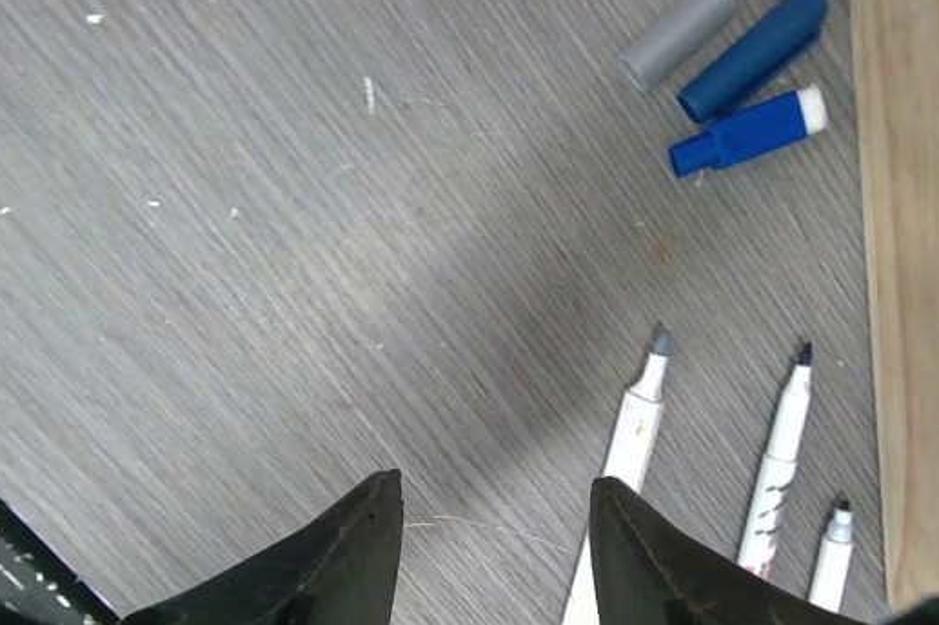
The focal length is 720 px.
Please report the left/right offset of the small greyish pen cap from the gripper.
right 4.8 cm
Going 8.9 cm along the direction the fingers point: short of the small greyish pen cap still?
yes
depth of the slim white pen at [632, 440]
about 21.6 cm
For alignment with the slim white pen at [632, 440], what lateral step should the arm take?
right 4.1 cm
